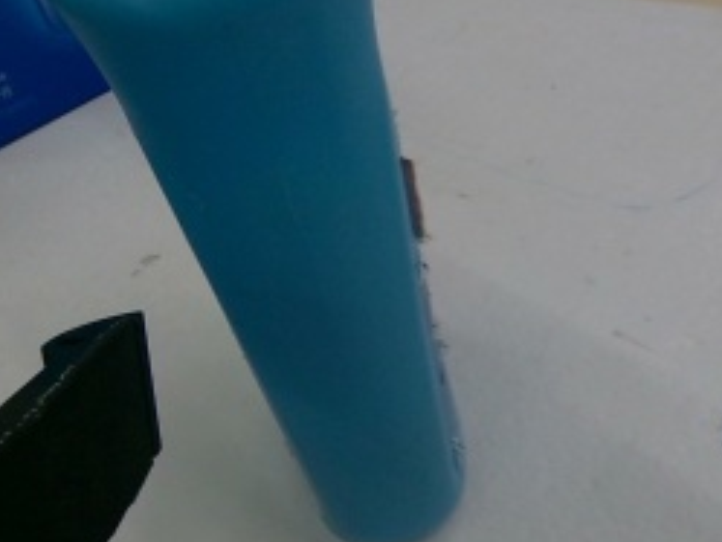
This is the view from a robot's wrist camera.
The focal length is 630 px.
Looking at this photo, what's the depth of the bottle @ (297, 213)? [centimeters] Digits only.
=> 9.9
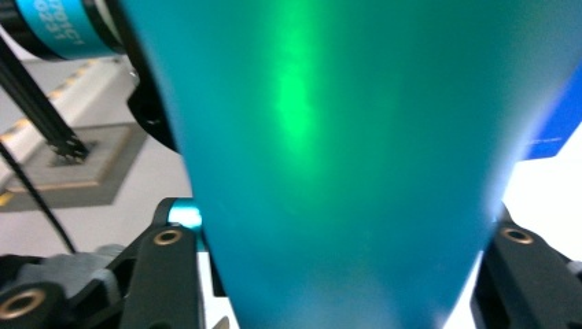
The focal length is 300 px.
Looking at this photo, what's the depth of the point at (19, 247)? [centimeters] Digits only.
=> 121.3
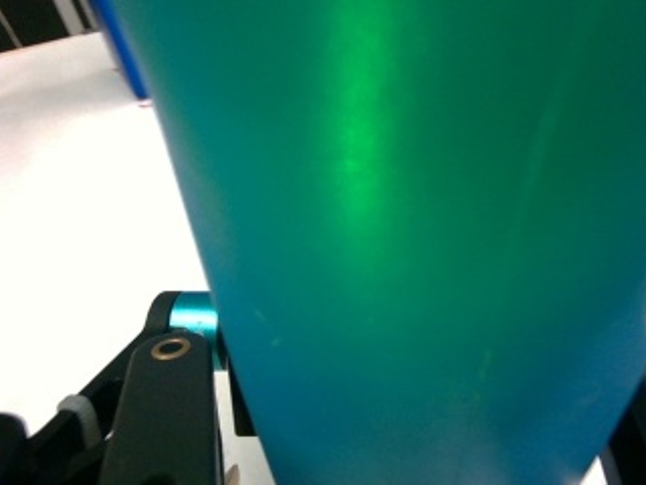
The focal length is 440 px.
Looking at this photo, what's the depth of the bottle @ (439, 203)? [centimeters] Digits only.
=> 4.1
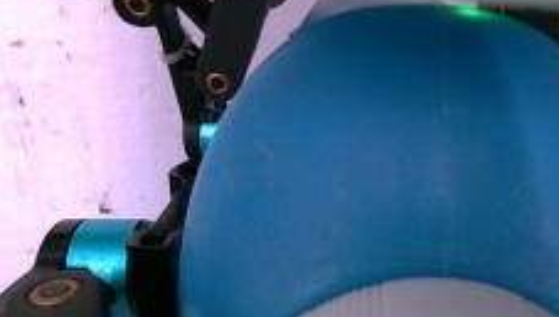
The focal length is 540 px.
Looking at this photo, what's the depth of the point at (481, 74)? [centimeters] Digits only.
=> 7.2
